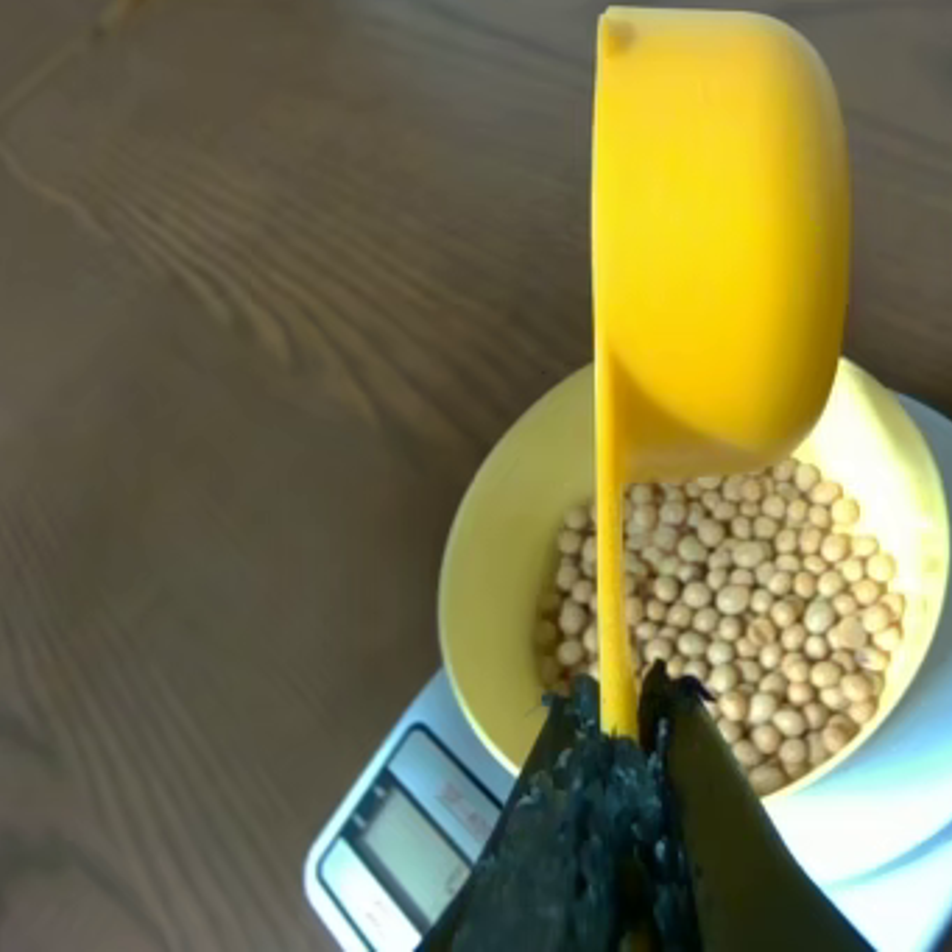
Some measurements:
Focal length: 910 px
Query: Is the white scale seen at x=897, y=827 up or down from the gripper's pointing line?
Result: For pointing at the white scale seen at x=897, y=827, the required vertical shift in the end effector's frame is down.
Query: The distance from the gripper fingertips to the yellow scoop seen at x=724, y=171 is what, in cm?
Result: The yellow scoop seen at x=724, y=171 is 6.7 centimetres away.
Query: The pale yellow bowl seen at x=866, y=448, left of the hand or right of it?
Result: Right, that's it.
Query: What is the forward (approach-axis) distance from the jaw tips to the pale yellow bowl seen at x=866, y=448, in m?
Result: Something like 0.119 metres.
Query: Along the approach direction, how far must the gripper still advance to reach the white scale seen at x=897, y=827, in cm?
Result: 7.5 centimetres in the pointing direction.
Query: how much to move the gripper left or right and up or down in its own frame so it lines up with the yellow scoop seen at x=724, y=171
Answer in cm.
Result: It's 1.4 centimetres to the right and 5.7 centimetres up.
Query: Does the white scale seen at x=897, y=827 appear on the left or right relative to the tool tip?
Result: Right!
